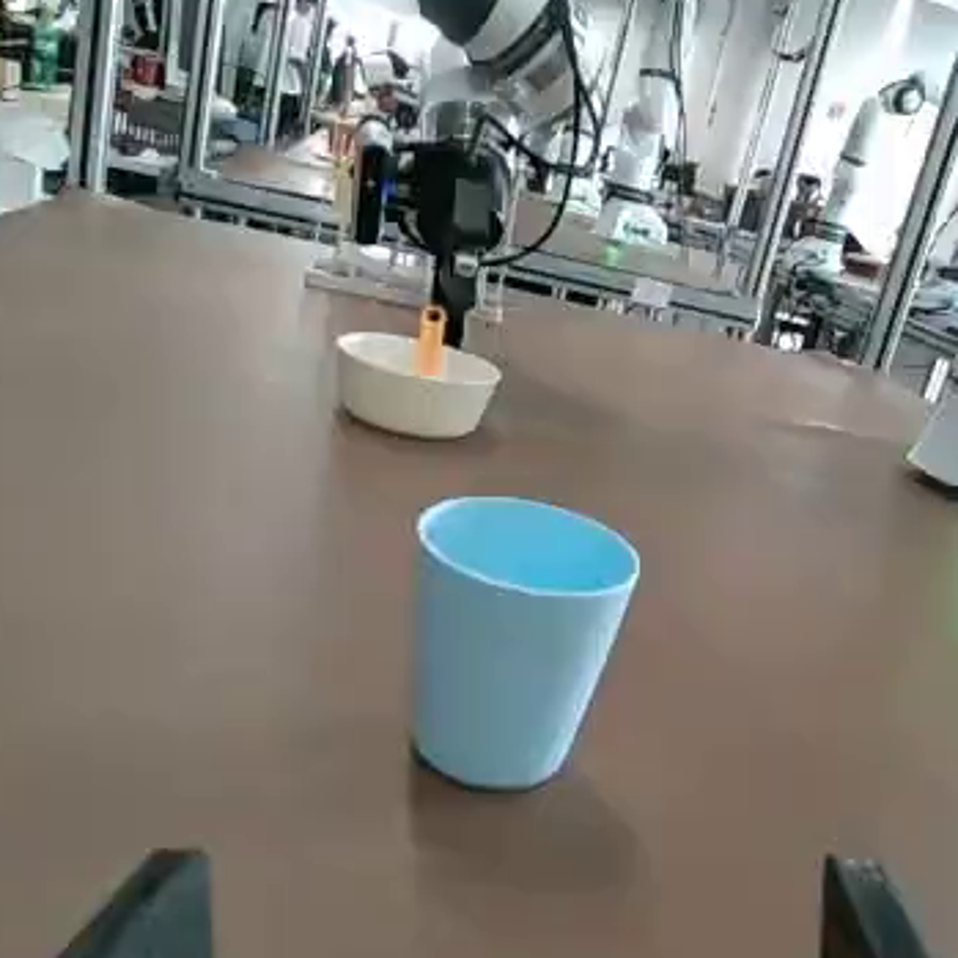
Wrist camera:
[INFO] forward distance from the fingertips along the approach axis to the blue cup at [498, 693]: 0.193 m.
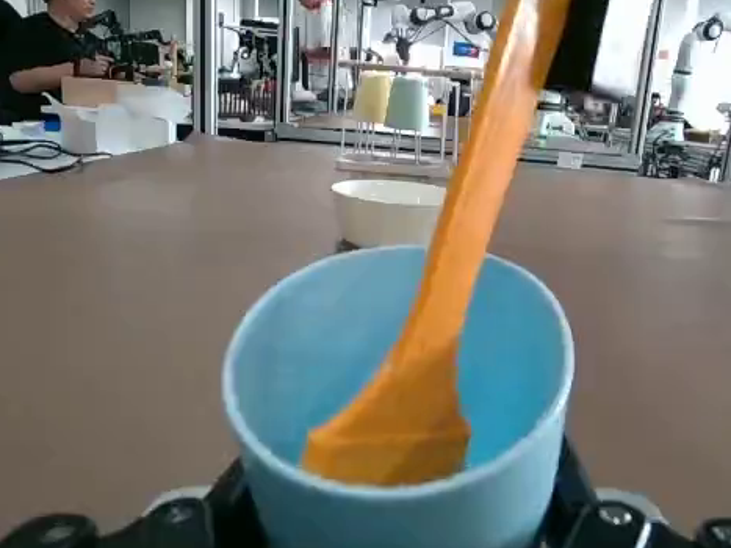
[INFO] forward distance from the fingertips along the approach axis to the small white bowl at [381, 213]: 0.347 m.
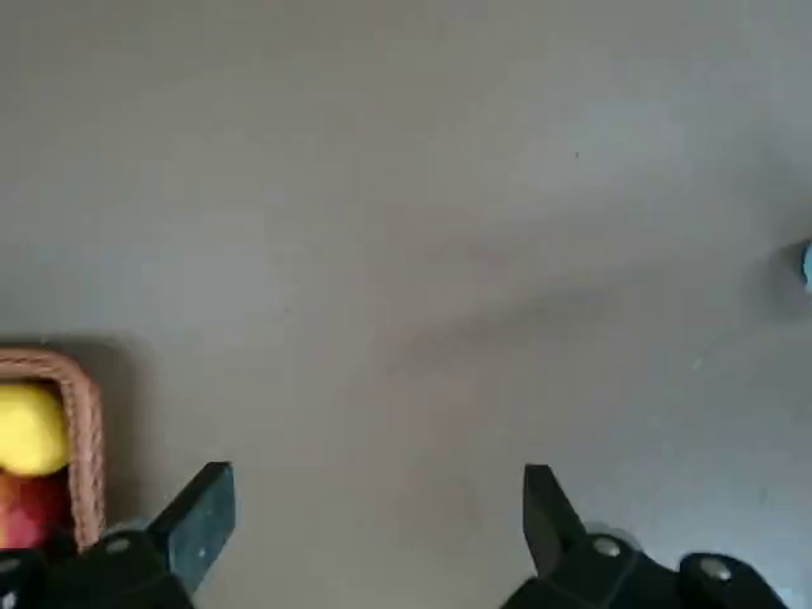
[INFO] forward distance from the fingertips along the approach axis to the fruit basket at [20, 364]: 0.217 m.
